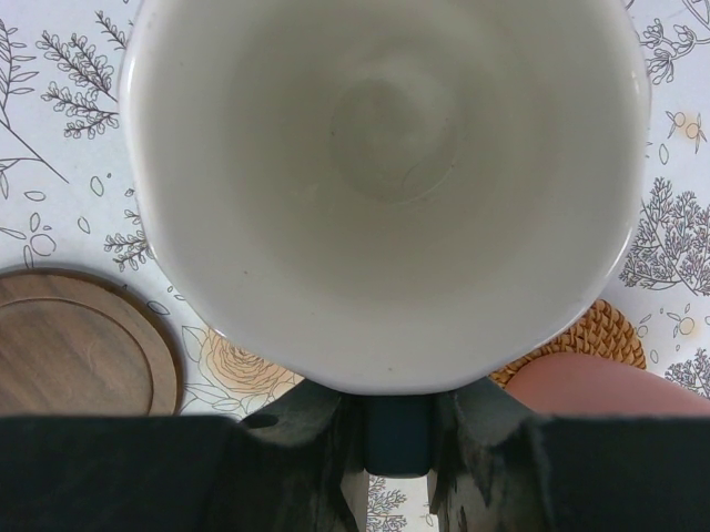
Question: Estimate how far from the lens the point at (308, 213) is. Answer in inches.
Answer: 3.8 inches

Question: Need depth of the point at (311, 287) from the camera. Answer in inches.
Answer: 3.5 inches

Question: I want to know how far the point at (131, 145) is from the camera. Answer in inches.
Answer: 3.0 inches

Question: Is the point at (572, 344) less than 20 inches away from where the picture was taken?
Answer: yes

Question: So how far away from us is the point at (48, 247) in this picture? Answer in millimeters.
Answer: 186 millimeters

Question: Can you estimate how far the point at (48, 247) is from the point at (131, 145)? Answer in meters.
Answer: 0.134 meters

